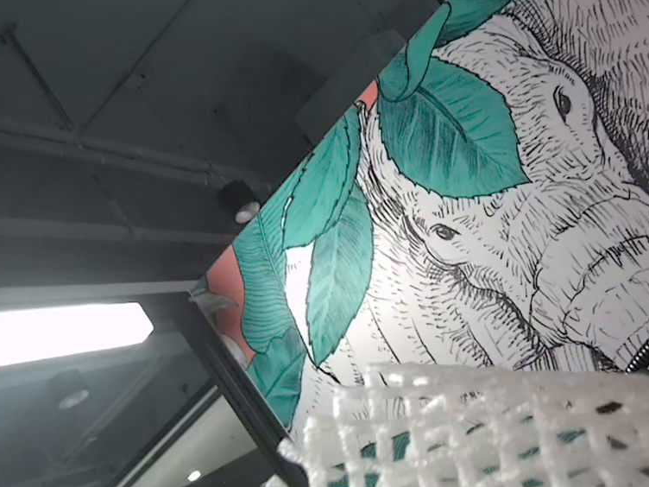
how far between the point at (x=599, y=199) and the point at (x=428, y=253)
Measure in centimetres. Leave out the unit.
23.8
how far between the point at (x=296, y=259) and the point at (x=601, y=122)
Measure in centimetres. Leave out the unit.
46.3
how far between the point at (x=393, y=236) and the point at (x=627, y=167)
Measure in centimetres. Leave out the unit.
32.3
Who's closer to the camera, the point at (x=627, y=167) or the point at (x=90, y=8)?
point at (x=627, y=167)
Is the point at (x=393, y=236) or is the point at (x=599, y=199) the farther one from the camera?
point at (x=393, y=236)
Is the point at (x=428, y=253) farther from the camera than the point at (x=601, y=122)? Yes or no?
Yes.
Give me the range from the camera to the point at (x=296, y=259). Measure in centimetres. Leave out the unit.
88.8
